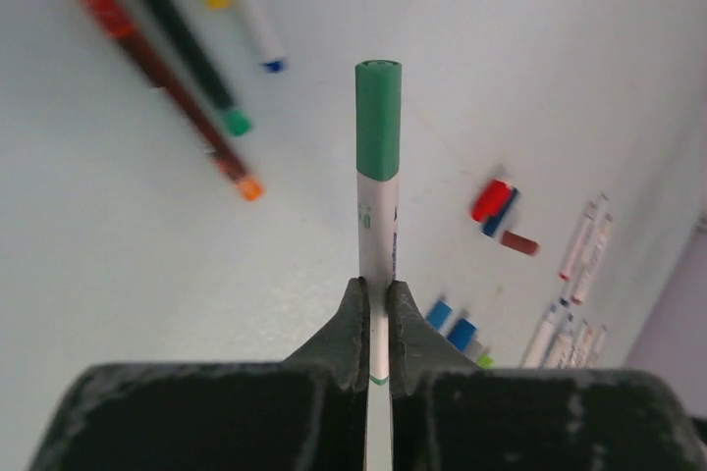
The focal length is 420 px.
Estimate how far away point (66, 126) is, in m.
0.141
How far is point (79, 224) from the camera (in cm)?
15.2
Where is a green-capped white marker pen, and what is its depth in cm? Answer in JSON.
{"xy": [377, 74], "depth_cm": 10.2}
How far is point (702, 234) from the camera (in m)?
0.887
